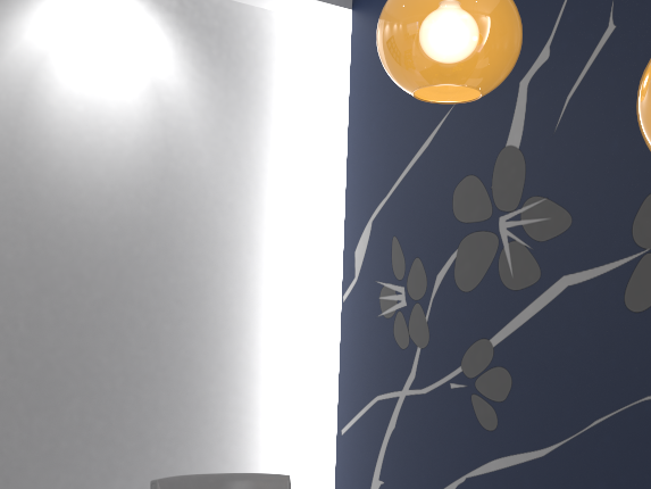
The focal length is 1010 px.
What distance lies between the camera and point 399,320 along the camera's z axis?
5089 mm

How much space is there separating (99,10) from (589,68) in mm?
2551

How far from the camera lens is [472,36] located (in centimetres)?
233

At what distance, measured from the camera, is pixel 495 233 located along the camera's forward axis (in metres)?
4.54

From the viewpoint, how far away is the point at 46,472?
490 centimetres

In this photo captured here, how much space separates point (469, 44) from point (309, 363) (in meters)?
3.64

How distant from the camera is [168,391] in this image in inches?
208

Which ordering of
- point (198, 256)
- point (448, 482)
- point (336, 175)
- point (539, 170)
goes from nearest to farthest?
point (539, 170)
point (448, 482)
point (198, 256)
point (336, 175)

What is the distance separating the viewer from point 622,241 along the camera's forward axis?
392 cm

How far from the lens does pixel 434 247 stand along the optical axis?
4.91 metres

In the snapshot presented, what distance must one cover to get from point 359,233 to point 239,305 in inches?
30.4

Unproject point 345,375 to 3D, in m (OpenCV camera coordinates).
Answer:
(0.11, 0.71, 5.44)

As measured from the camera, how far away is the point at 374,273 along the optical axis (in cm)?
532

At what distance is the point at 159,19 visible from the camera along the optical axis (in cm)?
543

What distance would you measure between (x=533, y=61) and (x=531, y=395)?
1.46 meters

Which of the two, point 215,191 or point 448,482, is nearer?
point 448,482

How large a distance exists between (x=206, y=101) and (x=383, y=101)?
0.97 m

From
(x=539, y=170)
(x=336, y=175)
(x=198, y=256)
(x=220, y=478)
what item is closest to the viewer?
(x=220, y=478)

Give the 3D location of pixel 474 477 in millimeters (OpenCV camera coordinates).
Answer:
(669, 1045, 4500)

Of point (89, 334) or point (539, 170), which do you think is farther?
point (89, 334)

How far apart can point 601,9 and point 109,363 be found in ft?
9.50

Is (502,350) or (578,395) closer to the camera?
(578,395)

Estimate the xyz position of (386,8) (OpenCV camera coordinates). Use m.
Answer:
(0.15, -0.57, 2.44)
